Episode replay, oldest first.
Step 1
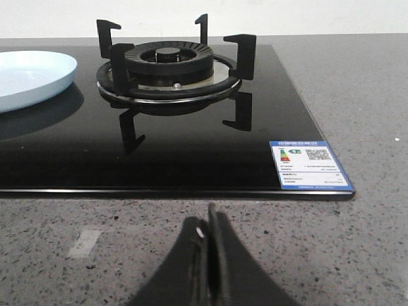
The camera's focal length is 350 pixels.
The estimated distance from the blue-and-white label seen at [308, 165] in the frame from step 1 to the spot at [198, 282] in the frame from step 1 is 19.6 cm.
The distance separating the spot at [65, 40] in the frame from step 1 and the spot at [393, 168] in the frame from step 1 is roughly 61.1 cm.
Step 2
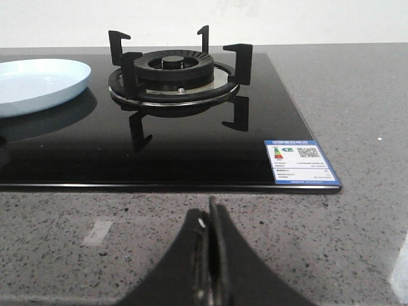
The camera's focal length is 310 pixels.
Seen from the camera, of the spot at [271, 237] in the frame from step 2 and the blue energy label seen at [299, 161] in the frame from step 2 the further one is the blue energy label seen at [299, 161] in the frame from step 2.
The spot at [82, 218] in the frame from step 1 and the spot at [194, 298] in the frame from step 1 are 16.6 cm apart.
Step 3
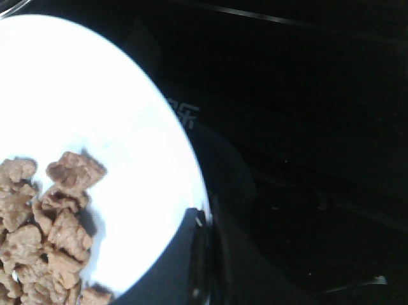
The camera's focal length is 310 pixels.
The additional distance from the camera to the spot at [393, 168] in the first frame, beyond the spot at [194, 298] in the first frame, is 19.6 cm.
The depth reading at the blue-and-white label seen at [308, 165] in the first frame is 25.5 cm.
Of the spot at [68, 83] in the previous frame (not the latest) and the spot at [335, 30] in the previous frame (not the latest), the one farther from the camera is the spot at [335, 30] in the previous frame (not the latest).
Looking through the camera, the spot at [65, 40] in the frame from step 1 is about 66.2 cm away.
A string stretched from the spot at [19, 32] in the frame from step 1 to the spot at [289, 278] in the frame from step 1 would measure 71.2 cm.
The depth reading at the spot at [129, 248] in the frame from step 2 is 18.8 cm.
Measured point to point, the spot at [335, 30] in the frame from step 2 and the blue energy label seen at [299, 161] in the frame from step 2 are 52.4 cm apart.
